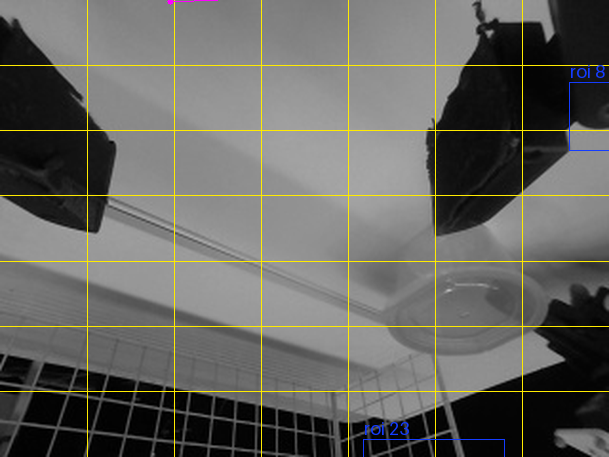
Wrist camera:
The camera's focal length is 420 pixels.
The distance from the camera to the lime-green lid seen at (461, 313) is 12.5 inches.
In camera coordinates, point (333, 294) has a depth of 14.3 inches.
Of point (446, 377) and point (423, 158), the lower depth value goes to point (423, 158).
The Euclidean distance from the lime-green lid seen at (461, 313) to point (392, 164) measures 5.4 inches.
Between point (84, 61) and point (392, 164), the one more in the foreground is point (84, 61).
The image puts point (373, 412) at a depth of 24.4 inches.
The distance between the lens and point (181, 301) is 13.3 inches.
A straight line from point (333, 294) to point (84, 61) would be 9.9 inches long.
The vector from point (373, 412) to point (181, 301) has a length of 16.1 inches.
